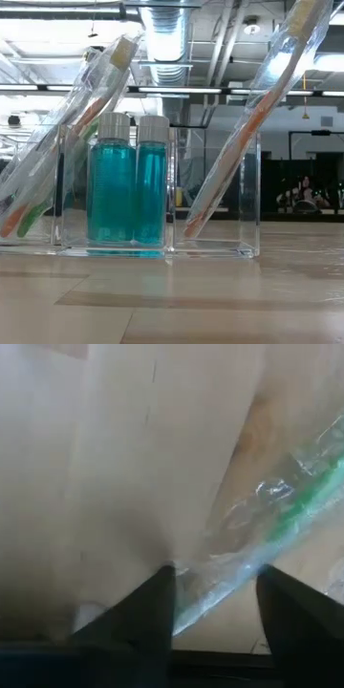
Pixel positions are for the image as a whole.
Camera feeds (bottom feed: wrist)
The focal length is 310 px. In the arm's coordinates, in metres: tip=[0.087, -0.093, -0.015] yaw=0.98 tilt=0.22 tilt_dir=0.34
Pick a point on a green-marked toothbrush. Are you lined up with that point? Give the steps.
Green-marked toothbrush: pixel (320, 489)
Spot straight below the gripper: (215, 565)
Error right in the image: about 0.036 m
Error up in the image: about 0.027 m
Image right, in the arm's axes = (cos(yaw), sin(yaw)) = (cos(0.98), sin(0.98)) = (0.557, 0.830)
Image up, in the arm's axes = (-sin(yaw), cos(yaw)) = (-0.830, 0.557)
Move = error right * image right + error up * image up = 0.036 * (0.557, 0.830) + 0.027 * (-0.830, 0.557) = (-0.002, 0.045) m
New position = tip + move = (0.087, -0.093) + (-0.002, 0.045) = (0.085, -0.048) m
Length of the move = sqrt((-0.002)^2 + 0.045^2) = 0.045 m
Lined up (within 0.02 m)? 0.045 >= 0.02, so no
